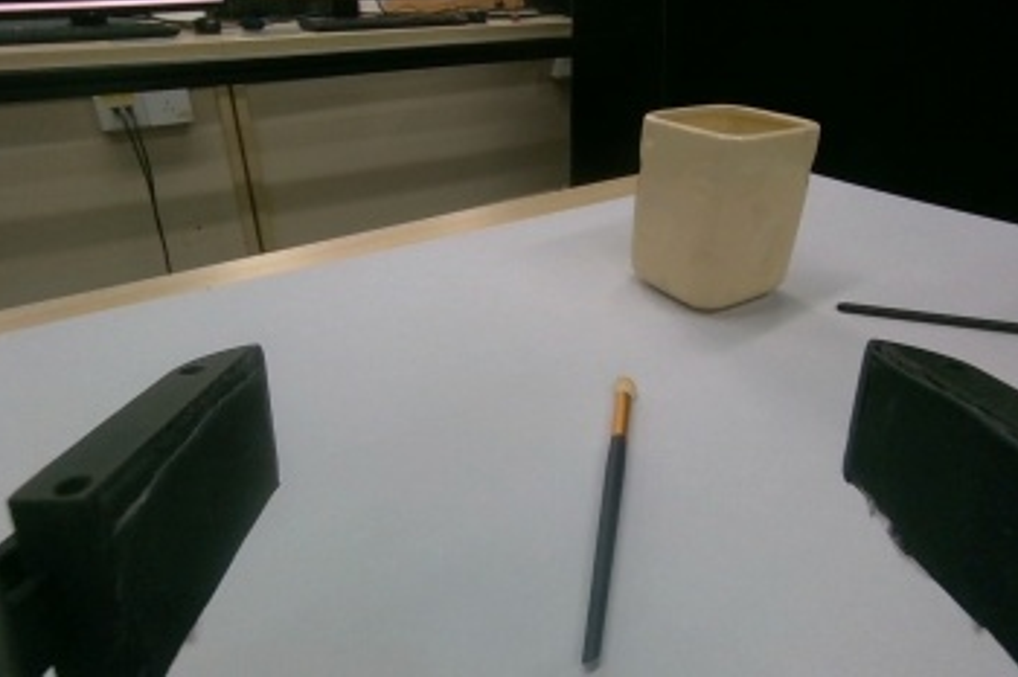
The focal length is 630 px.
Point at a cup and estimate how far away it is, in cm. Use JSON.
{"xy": [725, 155], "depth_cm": 34.5}
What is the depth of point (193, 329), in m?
0.38
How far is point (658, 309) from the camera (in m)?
0.40
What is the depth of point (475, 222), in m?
0.60
